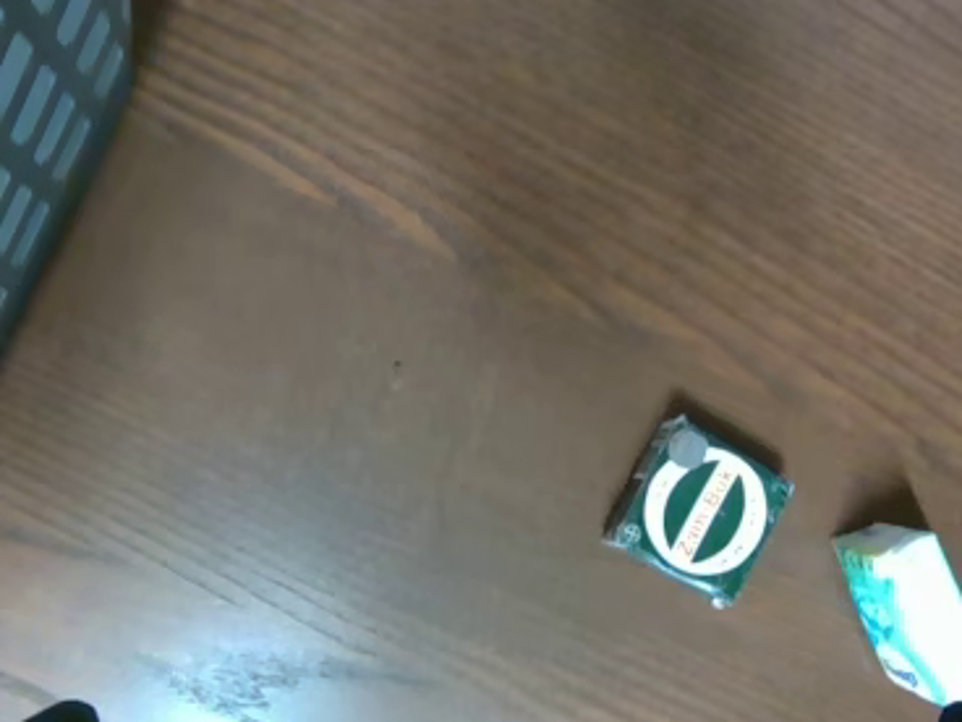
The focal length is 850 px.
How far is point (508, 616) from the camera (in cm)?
39.1
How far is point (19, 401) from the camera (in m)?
0.367
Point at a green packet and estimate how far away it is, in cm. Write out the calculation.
Location: (701, 503)
Edges: (637, 474), (761, 546)
Apparent size = sqrt((761 - 637)**2 + (546 - 474)**2) = 143 px
Physical size ~ 6.5 cm
Depth = focal length * physical size / apparent size = 850 * 6.5 / 143 = 38.6 cm
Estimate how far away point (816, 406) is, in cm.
41.0
